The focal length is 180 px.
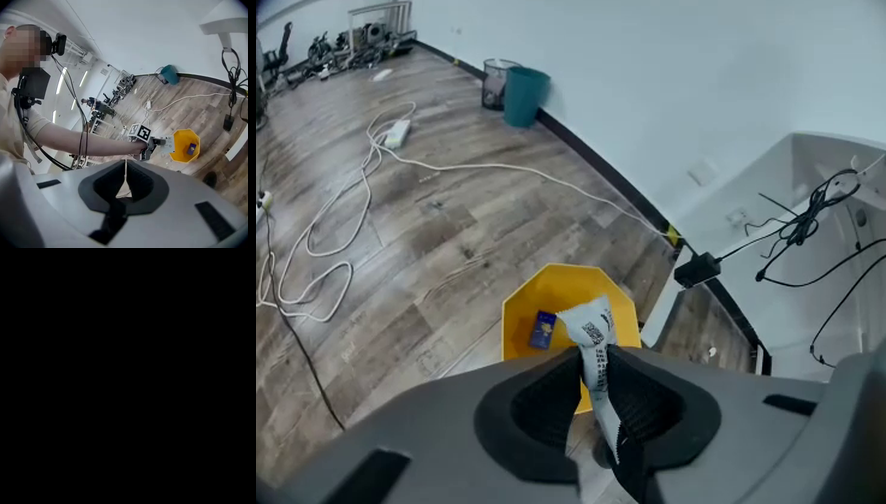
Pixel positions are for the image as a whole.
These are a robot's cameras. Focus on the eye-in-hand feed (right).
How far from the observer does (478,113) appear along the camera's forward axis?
0.931m

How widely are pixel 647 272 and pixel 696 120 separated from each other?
2.292ft

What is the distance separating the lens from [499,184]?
73.4 centimetres

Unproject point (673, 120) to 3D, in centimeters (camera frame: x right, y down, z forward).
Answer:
(42.5, -56.9, 61.7)

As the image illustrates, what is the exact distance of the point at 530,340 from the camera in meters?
0.507

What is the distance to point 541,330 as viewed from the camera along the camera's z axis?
20.65 inches

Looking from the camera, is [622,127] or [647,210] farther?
[647,210]

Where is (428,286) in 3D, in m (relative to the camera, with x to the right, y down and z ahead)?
(-0.425, 0.097, 0.477)

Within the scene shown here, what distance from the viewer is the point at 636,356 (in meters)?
0.085

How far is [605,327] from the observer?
0.342 feet

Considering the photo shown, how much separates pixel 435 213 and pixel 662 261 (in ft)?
3.256

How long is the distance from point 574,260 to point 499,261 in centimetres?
26.4

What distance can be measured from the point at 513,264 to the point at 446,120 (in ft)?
3.115

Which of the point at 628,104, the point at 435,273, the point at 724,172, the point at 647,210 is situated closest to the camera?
the point at 435,273

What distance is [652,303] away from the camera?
711 millimetres

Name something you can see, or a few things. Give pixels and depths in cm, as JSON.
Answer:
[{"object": "teal bin", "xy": [526, 95], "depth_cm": 81.1}, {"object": "crumpled white wrapper", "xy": [594, 337], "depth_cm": 10.1}]

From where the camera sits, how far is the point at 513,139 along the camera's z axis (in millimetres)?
912
